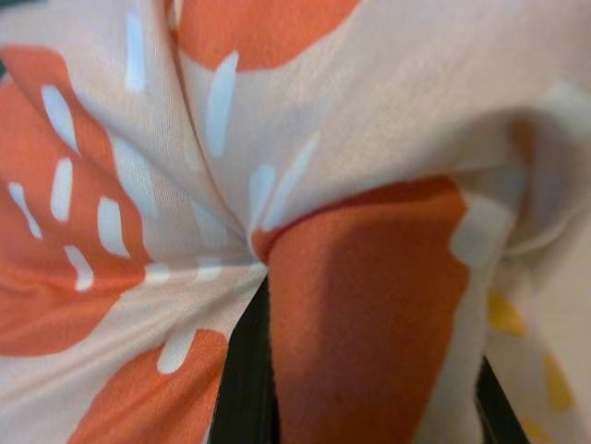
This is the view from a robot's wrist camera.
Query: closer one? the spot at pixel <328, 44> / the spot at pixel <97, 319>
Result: the spot at pixel <328, 44>
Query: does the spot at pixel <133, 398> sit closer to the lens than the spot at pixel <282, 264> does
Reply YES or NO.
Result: NO
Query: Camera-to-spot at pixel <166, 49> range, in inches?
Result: 2.8 inches
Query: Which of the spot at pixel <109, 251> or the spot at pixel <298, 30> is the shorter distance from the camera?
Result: the spot at pixel <298, 30>
